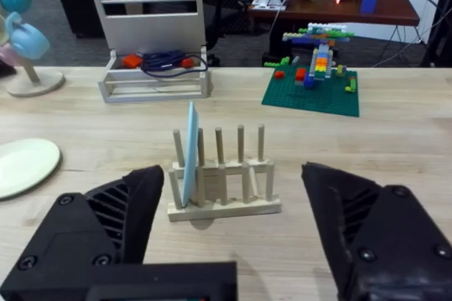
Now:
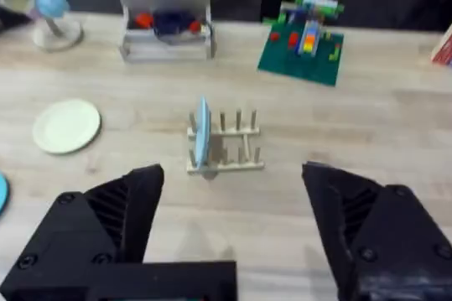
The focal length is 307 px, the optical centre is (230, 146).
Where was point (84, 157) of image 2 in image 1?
[25, 203]
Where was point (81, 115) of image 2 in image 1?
[36, 155]
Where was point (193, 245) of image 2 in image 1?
out of view
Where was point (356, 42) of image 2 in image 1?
[373, 77]
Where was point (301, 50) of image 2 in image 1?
[312, 72]
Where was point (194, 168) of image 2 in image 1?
[178, 209]
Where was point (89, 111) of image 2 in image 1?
[47, 150]
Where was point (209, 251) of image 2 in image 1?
out of view
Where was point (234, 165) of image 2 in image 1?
[237, 204]
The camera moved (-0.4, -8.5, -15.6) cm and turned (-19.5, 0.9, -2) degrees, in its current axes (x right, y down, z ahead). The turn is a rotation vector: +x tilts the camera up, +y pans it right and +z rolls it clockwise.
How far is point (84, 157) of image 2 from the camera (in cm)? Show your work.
Same point in image 1: (25, 203)
Lens distortion: small
Corrected for the turn = (25, 203) rotated by (19.5, -0.9, 2) degrees = (18, 90)
Disparity in y = 90 − 157 = -67 px
Pixels from centre = 90 − 146 = -56 px
Depth = (focal length × move down − pixels from centre × move ahead) ÷ disparity = (307 × (-8.5) − (-56) × (-15.6)) ÷ (-67) = (-2609.5 − 873.6) ÷ (-67) = -3483.1 ÷ (-67) = 52.0 cm
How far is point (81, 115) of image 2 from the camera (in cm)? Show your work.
Same point in image 1: (36, 155)
Lens distortion: small
Corrected for the turn = (36, 155) rotated by (19.5, -0.9, 2) degrees = (20, 39)
Disparity in y = 39 − 115 = -76 px
Pixels from centre = 39 − 146 = -107 px
Depth = (focal length × move down − pixels from centre × move ahead) ÷ disparity = (307 × (-8.5) − (-107) × (-15.6)) ÷ (-76) = (-2609.5 − 1669.2) ÷ (-76) = -4278.7 ÷ (-76) = 56.3 cm
